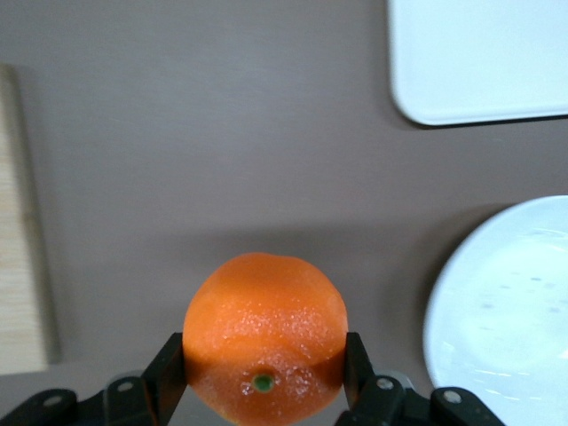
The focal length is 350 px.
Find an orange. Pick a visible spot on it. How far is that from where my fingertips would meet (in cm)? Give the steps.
Where the fingertips would meet: at (265, 346), depth ≈ 16.4 cm
Orange: at (264, 326), depth ≈ 12.9 cm
Ahead = object depth − fingertip depth = 12.9 − 16.4 = -3.5 cm
Right of the fingertips ≈ 0.2 cm
Down from the fingertips ≈ -2.1 cm
Distance = √(ahead² + right² + down²) = √((-3.5)² + 0.2² + (-2.1)²) = 4.1 cm
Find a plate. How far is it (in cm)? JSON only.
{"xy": [495, 324], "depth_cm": 32.3}
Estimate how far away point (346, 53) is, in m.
0.272
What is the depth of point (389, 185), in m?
0.293
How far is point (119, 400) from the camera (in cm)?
10.4
